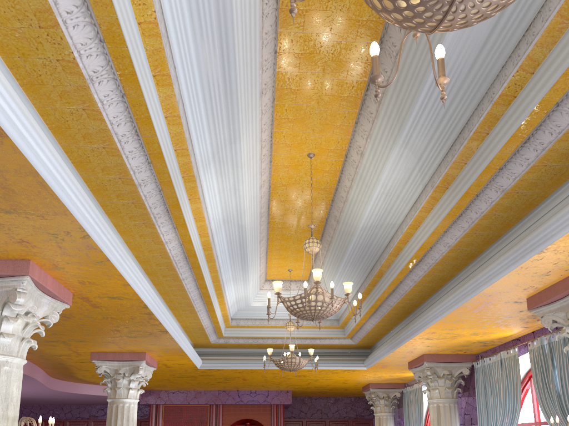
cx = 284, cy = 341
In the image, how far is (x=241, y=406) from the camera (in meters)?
16.1

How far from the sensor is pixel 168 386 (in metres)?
14.7

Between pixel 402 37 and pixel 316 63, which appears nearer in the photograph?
pixel 402 37

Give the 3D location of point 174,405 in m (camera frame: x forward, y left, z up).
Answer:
(15.99, 3.71, -2.19)

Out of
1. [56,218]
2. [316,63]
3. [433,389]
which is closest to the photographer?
[56,218]

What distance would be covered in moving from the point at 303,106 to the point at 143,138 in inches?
76.3

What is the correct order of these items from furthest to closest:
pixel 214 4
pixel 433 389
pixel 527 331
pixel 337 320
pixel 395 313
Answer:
pixel 337 320 > pixel 433 389 > pixel 395 313 > pixel 527 331 > pixel 214 4

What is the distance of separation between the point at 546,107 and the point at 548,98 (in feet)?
0.33

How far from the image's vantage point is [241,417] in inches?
632

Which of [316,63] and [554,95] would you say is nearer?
[554,95]

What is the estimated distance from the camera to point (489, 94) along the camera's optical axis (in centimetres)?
375

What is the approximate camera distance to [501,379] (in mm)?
8294

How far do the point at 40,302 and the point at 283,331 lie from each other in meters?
6.38

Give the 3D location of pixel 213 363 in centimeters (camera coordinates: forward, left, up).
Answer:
(1118, 168, -53)

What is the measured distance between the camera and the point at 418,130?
455 cm

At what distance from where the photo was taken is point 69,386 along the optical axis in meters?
13.5

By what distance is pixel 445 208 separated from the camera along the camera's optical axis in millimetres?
5045

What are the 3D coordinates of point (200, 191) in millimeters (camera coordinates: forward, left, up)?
(5088, 900, 1603)

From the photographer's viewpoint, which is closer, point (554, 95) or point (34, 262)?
point (554, 95)

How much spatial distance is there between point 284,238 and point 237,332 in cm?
330

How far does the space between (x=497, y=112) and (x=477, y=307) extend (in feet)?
9.47

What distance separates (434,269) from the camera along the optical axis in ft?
21.0

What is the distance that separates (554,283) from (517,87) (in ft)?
8.22
